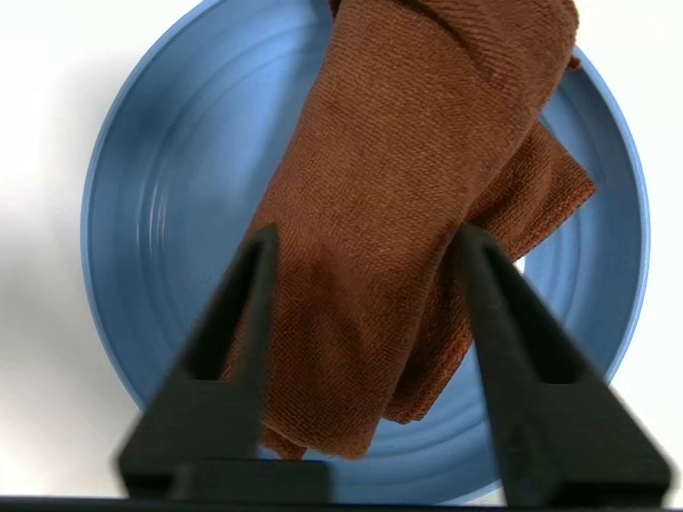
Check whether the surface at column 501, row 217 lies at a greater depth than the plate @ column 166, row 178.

No

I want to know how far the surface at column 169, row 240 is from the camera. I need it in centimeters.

20.0 cm

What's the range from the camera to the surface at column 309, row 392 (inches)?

5.7 in

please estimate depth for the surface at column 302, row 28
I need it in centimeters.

18.4 cm

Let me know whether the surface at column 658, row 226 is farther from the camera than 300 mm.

No

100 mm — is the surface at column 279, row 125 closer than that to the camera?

No

